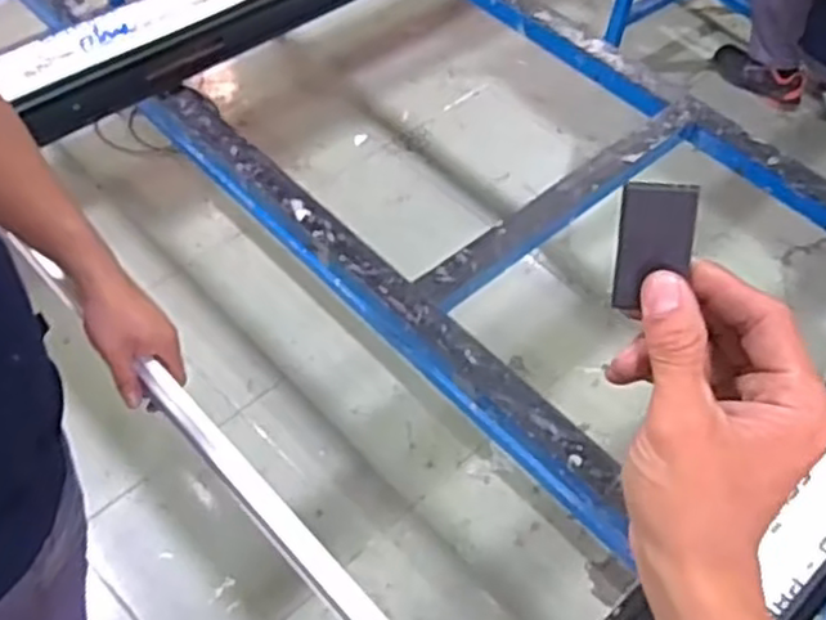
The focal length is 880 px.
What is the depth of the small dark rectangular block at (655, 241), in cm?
37.8
